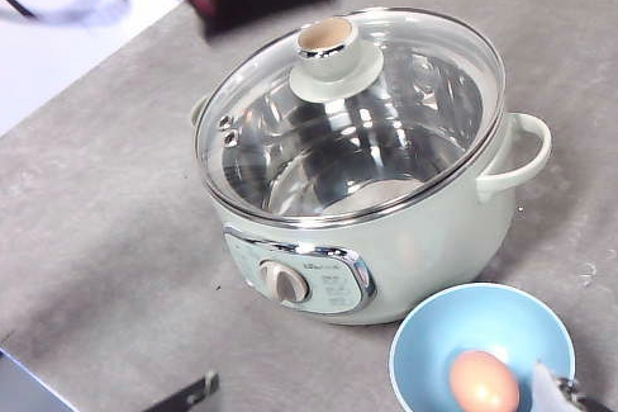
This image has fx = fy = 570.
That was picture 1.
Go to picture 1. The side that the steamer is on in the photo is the right.
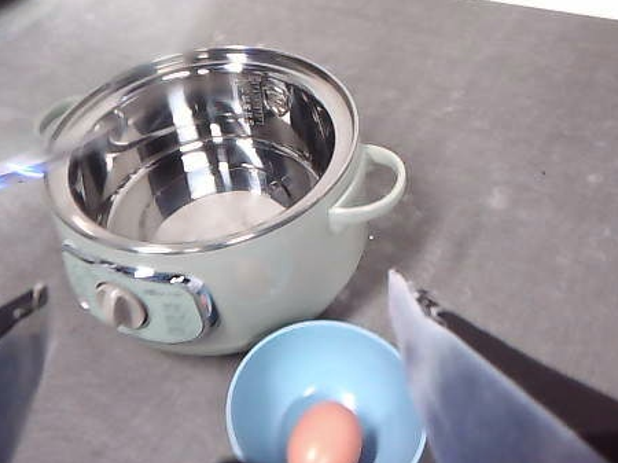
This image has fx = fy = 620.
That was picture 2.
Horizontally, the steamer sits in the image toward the left.
